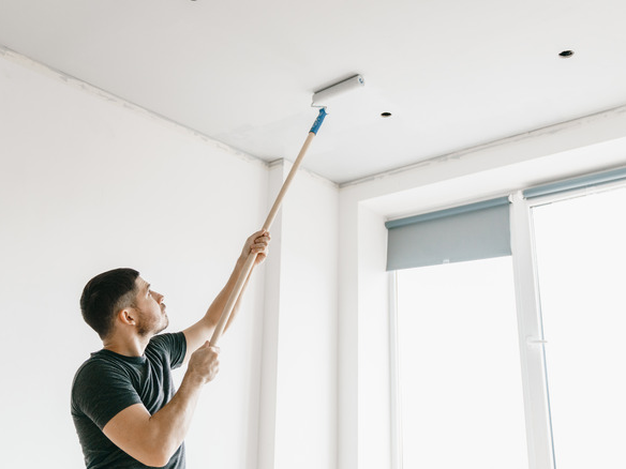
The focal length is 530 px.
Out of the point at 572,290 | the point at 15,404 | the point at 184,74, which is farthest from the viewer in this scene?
the point at 572,290

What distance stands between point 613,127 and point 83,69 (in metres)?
2.16

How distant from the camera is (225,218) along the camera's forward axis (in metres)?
2.57

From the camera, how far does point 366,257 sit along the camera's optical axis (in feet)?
9.95

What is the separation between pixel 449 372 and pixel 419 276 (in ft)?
1.86

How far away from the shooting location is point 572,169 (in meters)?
2.55

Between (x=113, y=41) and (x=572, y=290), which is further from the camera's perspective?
(x=572, y=290)

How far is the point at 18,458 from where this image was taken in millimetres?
1718

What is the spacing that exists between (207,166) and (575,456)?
2140mm

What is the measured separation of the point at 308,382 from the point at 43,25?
192cm

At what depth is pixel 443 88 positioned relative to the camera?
2.11 metres

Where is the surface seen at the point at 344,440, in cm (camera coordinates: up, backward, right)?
(-107, -276, 16)

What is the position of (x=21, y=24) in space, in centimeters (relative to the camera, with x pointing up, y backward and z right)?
(70, -176, -97)

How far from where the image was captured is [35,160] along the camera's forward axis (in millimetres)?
1909

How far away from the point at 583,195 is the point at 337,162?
1.23 m

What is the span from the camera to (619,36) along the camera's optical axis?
178cm

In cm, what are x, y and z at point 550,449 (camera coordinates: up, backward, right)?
(-98, -242, 108)

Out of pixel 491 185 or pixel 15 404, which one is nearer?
pixel 15 404

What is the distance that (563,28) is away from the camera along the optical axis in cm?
173

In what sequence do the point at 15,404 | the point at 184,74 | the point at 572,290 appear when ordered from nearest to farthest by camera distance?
1. the point at 15,404
2. the point at 184,74
3. the point at 572,290

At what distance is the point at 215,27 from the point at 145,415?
1.25 m

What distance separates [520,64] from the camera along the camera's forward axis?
1.94m
